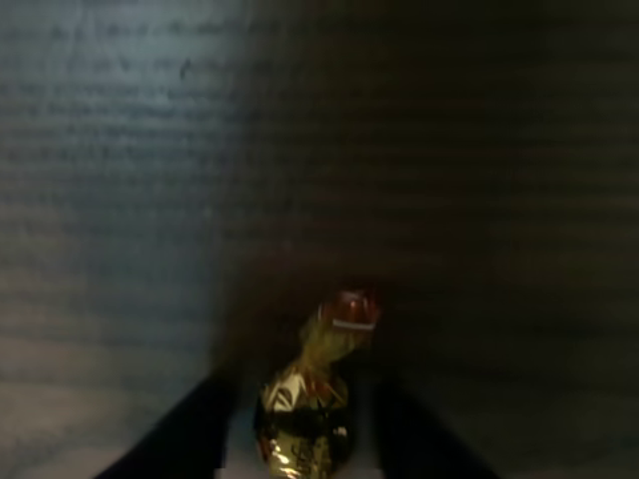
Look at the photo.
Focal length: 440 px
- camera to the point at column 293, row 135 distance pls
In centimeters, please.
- Looking through the camera, the point at column 293, row 135 is about 7.4 centimeters away.
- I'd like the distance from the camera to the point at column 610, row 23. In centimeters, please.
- The point at column 610, row 23 sits 6.8 centimeters from the camera.
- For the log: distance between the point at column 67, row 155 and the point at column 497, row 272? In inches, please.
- The direct distance between the point at column 67, row 155 and the point at column 497, row 272 works out to 3.2 inches.
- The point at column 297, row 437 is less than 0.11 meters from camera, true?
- Yes
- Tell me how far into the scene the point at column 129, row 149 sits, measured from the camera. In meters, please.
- The point at column 129, row 149 is at a depth of 0.075 meters.
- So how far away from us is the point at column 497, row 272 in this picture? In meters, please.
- The point at column 497, row 272 has a depth from the camera of 0.084 meters.
